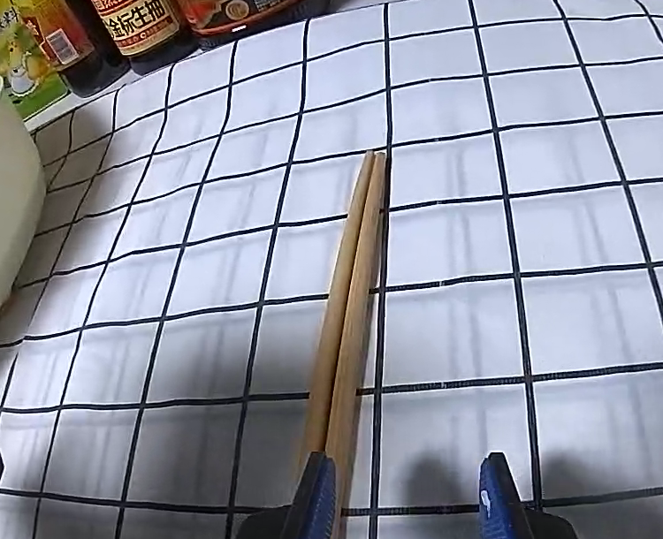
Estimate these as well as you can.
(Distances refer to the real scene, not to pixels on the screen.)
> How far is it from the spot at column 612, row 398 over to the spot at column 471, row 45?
19.0 centimeters
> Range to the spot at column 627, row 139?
19.5 centimeters
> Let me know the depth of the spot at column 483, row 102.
23.2 centimeters
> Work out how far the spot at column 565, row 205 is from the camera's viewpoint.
18.8 centimeters
